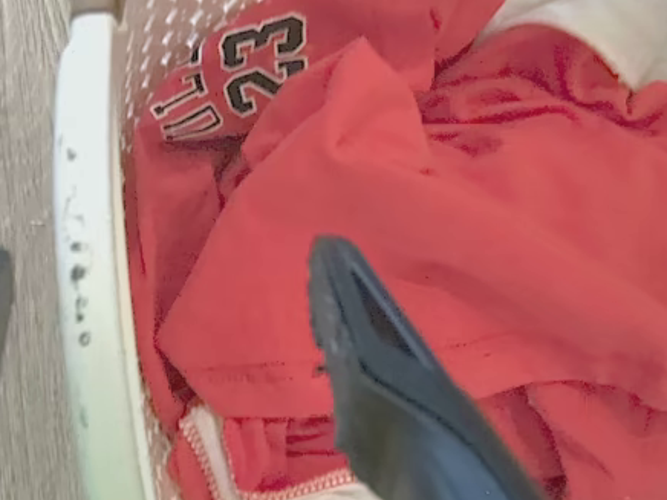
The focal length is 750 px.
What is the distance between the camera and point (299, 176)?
0.724 ft

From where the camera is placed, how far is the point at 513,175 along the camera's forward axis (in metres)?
0.267

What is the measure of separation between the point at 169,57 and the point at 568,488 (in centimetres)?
18.8

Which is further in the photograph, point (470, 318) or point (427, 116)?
point (427, 116)

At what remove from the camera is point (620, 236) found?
282mm

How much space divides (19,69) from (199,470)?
0.566 feet

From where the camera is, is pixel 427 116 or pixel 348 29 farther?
pixel 427 116

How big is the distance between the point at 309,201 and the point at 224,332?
5.0cm

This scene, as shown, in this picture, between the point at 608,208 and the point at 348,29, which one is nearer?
the point at 348,29

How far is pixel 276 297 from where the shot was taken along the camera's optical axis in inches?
9.04

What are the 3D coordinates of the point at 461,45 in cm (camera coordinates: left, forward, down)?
(-4.3, 26.5, -7.1)

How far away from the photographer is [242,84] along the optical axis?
0.249 metres

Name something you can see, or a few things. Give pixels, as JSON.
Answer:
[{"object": "white handle", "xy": [81, 280]}]

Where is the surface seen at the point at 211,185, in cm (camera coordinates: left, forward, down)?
(4.1, 24.9, -2.1)

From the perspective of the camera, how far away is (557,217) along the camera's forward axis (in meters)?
0.272

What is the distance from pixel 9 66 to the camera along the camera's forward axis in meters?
0.286

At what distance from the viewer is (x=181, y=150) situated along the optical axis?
0.821 ft

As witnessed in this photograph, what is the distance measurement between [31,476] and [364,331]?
23.3cm
